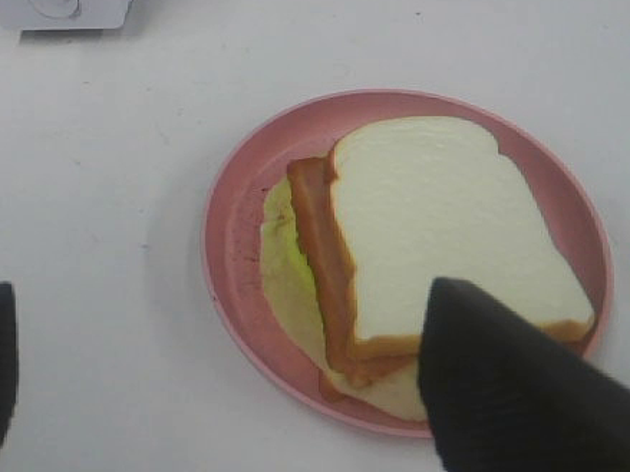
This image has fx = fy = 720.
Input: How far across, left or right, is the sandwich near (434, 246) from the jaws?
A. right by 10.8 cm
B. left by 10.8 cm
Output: A.
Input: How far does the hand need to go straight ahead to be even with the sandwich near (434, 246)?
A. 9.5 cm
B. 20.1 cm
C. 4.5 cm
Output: B.
